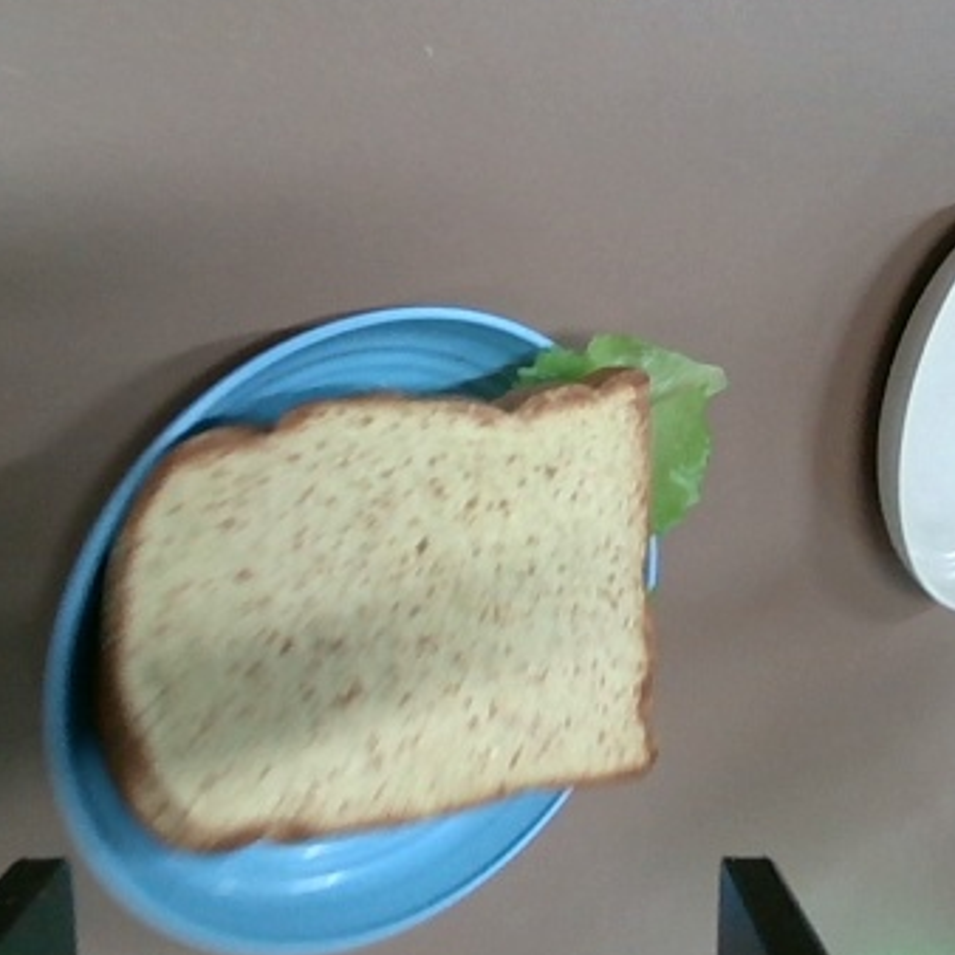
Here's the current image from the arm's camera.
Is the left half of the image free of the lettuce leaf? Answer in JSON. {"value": "yes"}
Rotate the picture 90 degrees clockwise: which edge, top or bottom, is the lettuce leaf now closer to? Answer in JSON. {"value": "bottom"}
